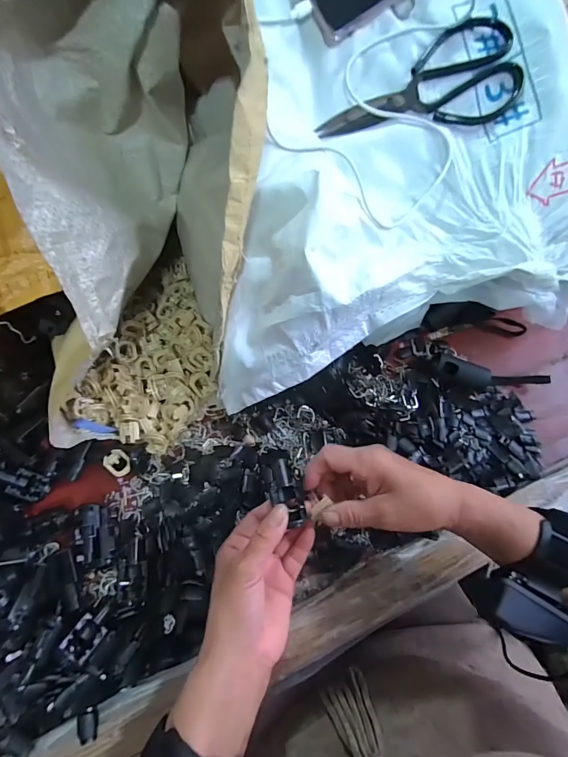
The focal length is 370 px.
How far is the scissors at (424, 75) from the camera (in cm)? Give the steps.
Edge pixels: (330, 136), (488, 17)
True size across the view ~ 20.3 cm
Apparent size = sqrt((488 - 330)**2 + (136 - 17)**2) = 198 px
Depth = focal length * true size / apparent size = 370 * 20.3 / 198 = 37.9 cm
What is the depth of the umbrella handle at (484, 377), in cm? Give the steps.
Edge pixels: (432, 359), (549, 383)
True size across the view ~ 14.3 cm
Apparent size = sqrt((549 - 432)**2 + (383 - 359)**2) = 119 px
Depth = focal length * true size / apparent size = 370 * 14.3 / 119 = 44.5 cm
